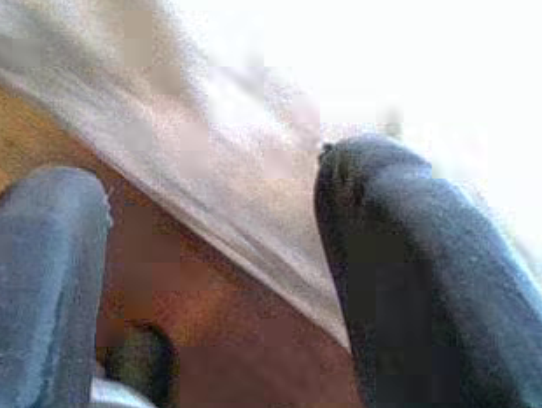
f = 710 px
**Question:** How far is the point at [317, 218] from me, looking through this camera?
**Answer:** The depth is 105 mm.

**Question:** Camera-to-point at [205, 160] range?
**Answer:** It's roughly 314 mm from the lens.

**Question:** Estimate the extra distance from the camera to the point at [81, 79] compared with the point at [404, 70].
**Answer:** 88 mm, approximately.

